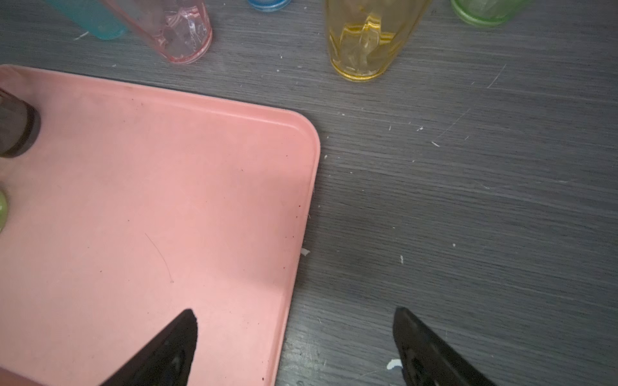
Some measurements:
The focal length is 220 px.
Is the short pink faceted tumbler located at (170, 23) lost if only the left half of the frame is kept?
No
To tow the salmon-pink tray located at (157, 189) further from the centre of the photo, which side of it should the rope be tied to, right or left?
Left
Which way should the short pink faceted tumbler located at (170, 23) slide to reach the farther side edge of the photo, left or right?
Right
